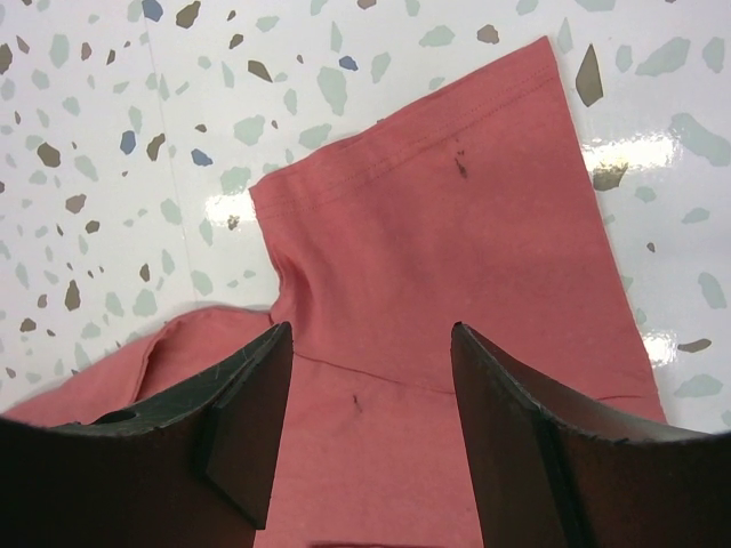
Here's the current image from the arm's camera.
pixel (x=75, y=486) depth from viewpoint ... 48 millimeters.
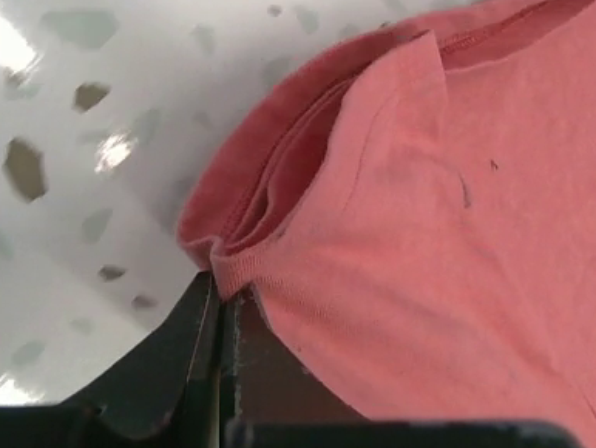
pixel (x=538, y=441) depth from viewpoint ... 34 millimeters.
